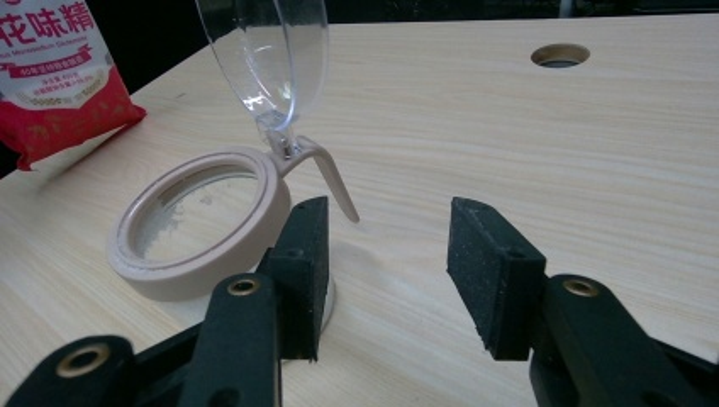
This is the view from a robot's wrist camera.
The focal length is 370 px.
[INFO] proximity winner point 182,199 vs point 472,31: Point 182,199.
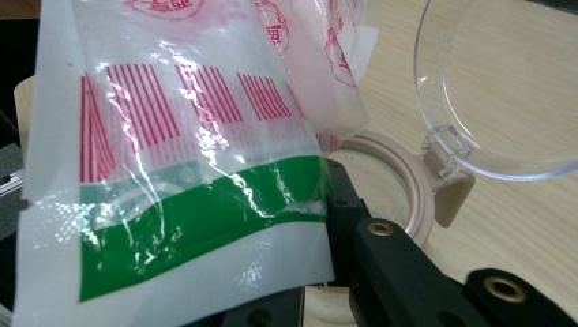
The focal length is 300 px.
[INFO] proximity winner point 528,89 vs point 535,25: Point 528,89.
